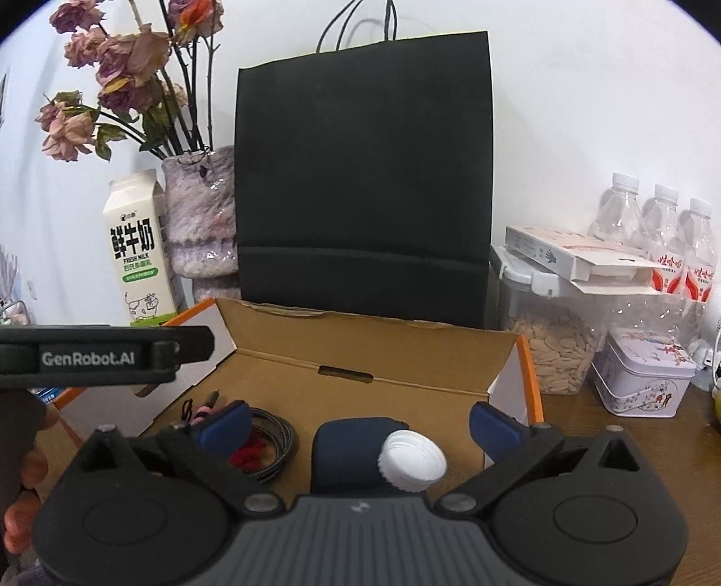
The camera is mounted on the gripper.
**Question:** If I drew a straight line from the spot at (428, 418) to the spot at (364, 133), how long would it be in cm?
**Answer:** 25.0

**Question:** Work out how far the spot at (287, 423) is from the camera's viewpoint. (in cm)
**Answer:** 26.2

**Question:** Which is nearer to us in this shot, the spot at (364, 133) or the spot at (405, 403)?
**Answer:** spot at (364, 133)

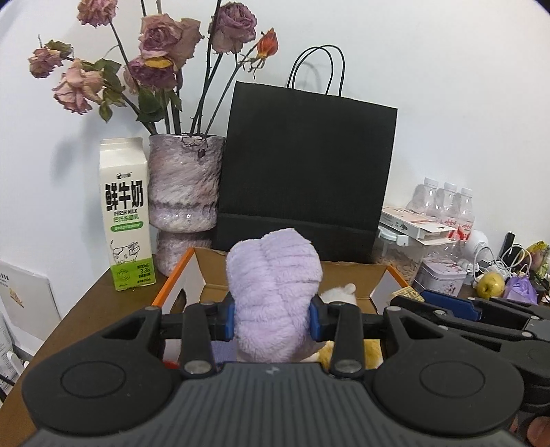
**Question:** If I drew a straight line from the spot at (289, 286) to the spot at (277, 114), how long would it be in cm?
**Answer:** 29.4

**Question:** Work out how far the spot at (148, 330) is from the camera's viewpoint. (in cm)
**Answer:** 7.7

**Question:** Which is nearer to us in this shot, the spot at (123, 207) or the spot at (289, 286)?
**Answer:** spot at (289, 286)

